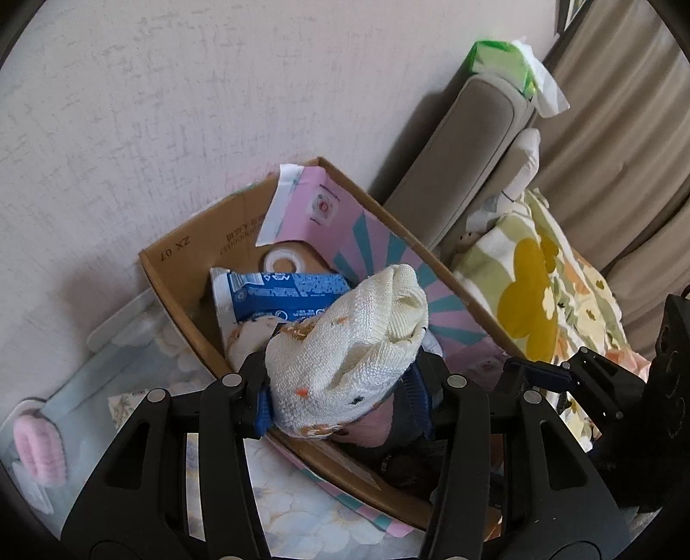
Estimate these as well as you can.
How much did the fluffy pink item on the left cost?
Can't tell from the photo
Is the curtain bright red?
No, the curtain is a greyish-brown colour.
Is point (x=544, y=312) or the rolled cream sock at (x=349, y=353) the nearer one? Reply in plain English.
the rolled cream sock at (x=349, y=353)
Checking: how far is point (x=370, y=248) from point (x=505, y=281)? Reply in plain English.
Best guess: 0.363 m.
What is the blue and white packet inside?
A cardboard box
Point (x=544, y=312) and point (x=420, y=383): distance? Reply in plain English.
Somewhere around 0.543 m.
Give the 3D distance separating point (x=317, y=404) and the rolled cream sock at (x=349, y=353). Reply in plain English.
0.021 m
